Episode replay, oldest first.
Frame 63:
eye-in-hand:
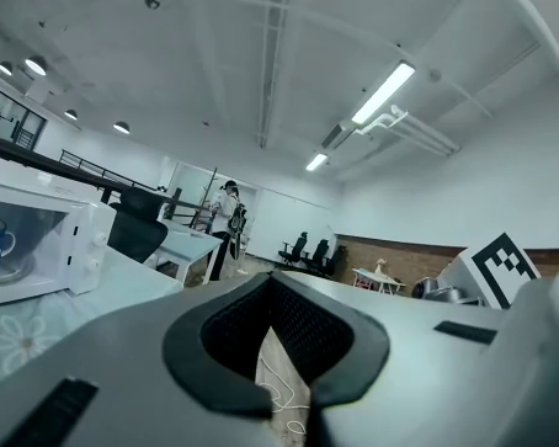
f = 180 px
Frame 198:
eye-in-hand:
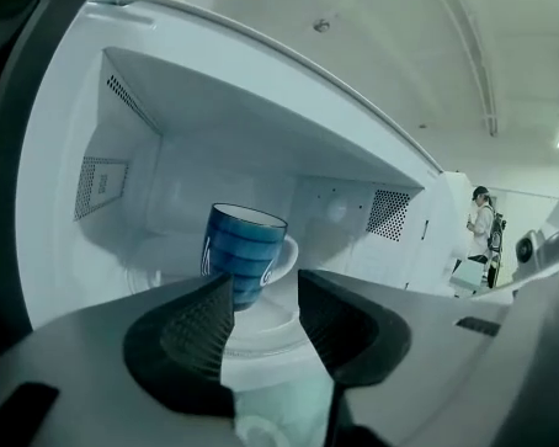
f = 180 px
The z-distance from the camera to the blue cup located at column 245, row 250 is 0.15 m.
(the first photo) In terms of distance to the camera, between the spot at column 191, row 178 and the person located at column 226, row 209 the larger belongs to the spot at column 191, row 178.
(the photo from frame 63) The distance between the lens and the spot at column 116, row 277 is 0.51 m.
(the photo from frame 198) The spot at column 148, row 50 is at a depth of 0.05 m.
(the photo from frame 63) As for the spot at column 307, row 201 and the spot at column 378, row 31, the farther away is the spot at column 307, row 201.
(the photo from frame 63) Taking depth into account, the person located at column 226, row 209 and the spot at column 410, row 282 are 3.09 m apart.
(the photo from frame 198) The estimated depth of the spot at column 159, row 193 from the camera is 0.28 m.
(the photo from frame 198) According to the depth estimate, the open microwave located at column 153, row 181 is 0.27 m from the camera.
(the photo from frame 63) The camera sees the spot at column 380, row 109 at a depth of 2.13 m.
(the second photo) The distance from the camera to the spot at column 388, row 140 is 0.13 m.
